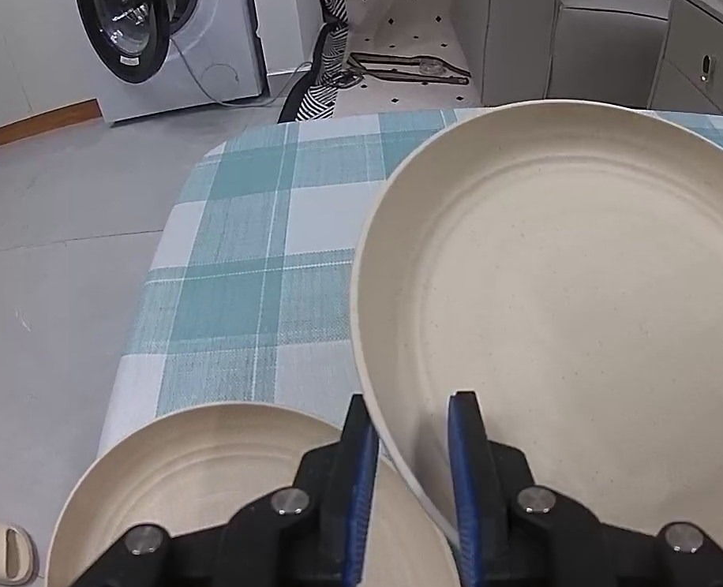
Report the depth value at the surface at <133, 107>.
approximately 1.45 metres
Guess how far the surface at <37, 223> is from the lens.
approximately 1.20 metres
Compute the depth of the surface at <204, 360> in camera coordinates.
approximately 0.28 metres
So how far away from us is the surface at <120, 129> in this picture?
approximately 1.50 metres
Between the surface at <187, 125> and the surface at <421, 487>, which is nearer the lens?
the surface at <421, 487>
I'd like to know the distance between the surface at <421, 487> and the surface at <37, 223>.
approximately 1.50 metres
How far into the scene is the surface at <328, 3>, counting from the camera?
approximately 1.67 metres
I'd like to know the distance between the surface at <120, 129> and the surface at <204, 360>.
approximately 1.56 metres
